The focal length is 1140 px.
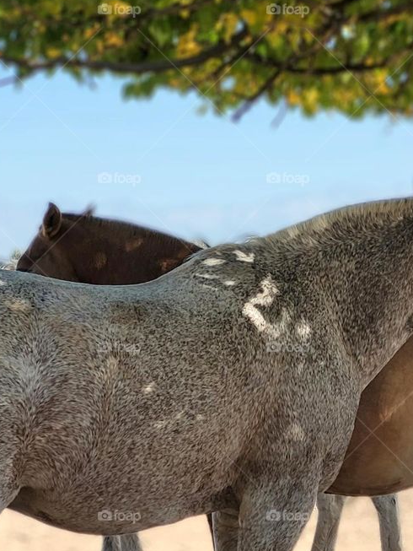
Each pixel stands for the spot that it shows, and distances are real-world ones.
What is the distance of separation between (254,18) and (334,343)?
14.6ft

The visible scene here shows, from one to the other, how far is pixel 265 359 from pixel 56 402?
67cm

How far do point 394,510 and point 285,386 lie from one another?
2.07 meters

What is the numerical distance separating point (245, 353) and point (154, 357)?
0.30 m

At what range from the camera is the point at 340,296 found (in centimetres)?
380

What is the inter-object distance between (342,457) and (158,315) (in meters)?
0.82

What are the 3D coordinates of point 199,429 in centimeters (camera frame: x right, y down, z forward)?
(-2, 46, 338)

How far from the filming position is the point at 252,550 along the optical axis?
3.63 m

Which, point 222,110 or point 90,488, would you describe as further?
point 222,110

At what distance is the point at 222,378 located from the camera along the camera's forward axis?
343cm

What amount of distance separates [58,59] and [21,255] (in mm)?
3445

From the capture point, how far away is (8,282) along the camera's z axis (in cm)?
337

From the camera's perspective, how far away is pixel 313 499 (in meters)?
3.65

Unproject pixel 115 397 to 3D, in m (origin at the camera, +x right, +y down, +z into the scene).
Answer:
(-0.26, 0.35, 3.29)

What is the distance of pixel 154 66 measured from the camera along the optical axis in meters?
7.25

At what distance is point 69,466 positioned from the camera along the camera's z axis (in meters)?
3.29

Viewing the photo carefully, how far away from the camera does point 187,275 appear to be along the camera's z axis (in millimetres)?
3690

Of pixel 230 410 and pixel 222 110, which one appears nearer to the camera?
pixel 230 410

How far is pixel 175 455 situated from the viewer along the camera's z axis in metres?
3.36

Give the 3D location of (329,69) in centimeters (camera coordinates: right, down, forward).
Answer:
(88, -147, 810)
